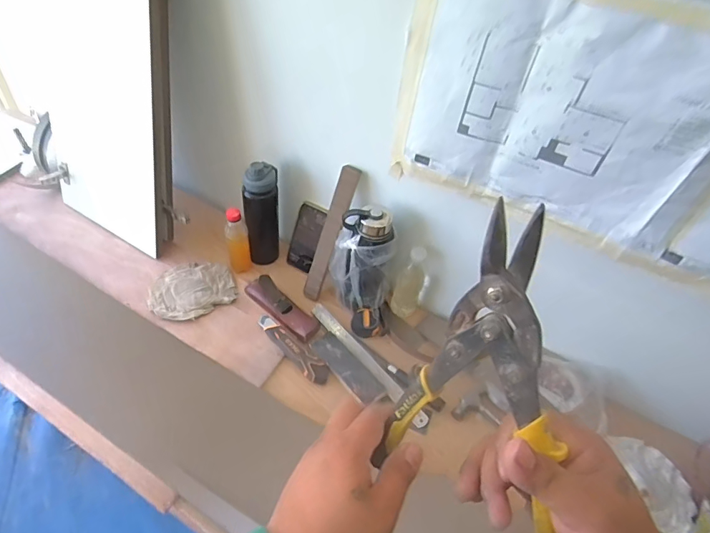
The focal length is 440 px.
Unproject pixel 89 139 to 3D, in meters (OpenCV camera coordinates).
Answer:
(-0.621, -0.297, 0.982)

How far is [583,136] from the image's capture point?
61.4 cm

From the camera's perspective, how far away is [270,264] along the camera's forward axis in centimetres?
108.3

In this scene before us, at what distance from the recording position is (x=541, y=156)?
665 millimetres

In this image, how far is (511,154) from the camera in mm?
690

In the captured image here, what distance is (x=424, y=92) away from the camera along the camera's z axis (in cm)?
70.0

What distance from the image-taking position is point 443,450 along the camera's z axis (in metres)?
0.840

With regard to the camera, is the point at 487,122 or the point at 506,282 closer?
the point at 506,282

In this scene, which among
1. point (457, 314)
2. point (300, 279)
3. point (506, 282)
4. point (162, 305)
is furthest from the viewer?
point (300, 279)

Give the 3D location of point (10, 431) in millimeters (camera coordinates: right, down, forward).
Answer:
(-1079, 517, 1291)

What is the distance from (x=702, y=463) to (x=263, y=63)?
1087 mm

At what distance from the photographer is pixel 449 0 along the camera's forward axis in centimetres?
60.9

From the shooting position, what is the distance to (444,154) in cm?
74.1

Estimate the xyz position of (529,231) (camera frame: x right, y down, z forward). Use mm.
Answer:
(102, -20, 271)

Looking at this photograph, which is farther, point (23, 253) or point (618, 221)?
point (23, 253)

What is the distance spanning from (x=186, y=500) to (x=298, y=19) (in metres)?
0.845

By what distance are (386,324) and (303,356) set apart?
7.86 inches

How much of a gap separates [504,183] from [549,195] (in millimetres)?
67

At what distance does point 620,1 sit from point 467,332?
0.452 m

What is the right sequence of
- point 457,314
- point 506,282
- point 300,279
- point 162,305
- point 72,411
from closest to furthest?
1. point 506,282
2. point 457,314
3. point 72,411
4. point 162,305
5. point 300,279

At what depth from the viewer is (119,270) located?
3.232ft

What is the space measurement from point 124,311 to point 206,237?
0.920 ft

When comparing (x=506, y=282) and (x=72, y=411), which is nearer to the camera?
(x=506, y=282)
